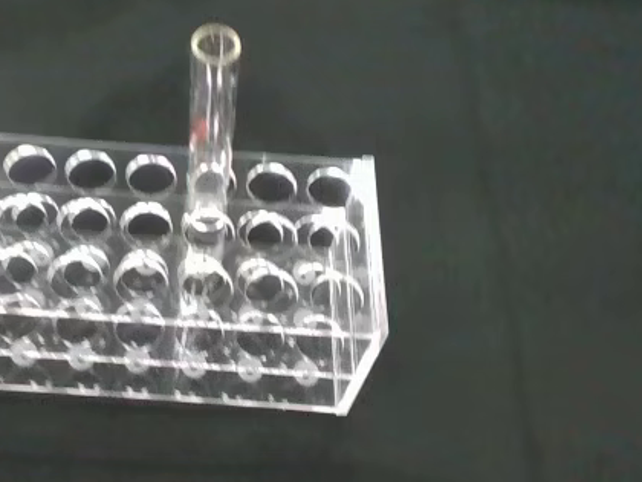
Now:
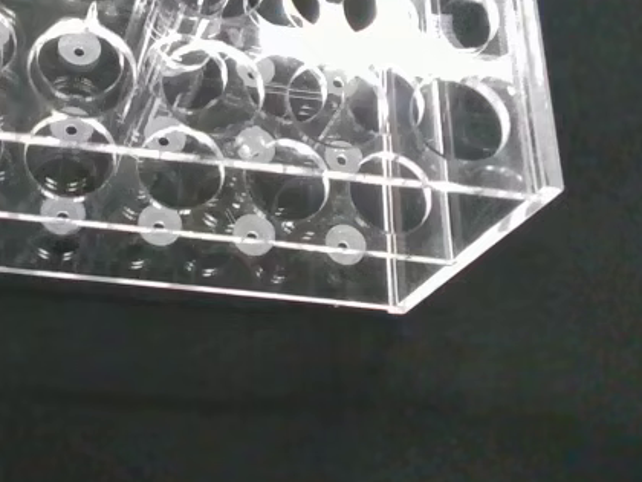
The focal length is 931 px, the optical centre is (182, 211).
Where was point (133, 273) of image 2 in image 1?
[179, 393]
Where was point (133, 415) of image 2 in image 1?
[181, 476]
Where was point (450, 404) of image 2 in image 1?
[374, 467]
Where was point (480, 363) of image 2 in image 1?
[394, 442]
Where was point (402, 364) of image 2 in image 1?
[344, 444]
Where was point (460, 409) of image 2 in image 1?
[381, 470]
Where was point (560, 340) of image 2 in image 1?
[447, 427]
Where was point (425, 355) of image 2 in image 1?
[359, 438]
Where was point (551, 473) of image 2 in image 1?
out of view
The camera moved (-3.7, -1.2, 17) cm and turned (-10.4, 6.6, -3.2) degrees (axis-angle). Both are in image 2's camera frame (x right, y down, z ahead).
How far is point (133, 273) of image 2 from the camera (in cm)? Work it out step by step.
Match in image 1: (179, 393)
Lens distortion: small
Corrected for the turn = (179, 393) rotated by (10.4, -6.6, 3.2) degrees = (67, 219)
Disparity in x = 67 - 133 = -66 px
Pixels from centre = 67 - 182 = -115 px
Depth = (focal length × move right - pixels from centre × move ahead) / disparity = (931 × (-3.7) - (-115) × 17) / (-66) = (-3444.7 - (-1955)) / (-66) = -1489.7 / (-66) = 22.6 cm
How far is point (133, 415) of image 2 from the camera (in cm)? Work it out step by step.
Match in image 1: (181, 476)
Lens distortion: small
Corrected for the turn = (181, 476) rotated by (10.4, -6.6, 3.2) degrees = (65, 298)
Disparity in y = 298 - 415 = -117 px
Pixels from centre = 298 - 211 = 87 px
Depth = (focal length × move down - pixels from centre × move ahead) / disparity = (931 × (-1.2) - 87 × 17) / (-117) = (-1117.2 - 1479) / (-117) = -2596.2 / (-117) = 22.2 cm
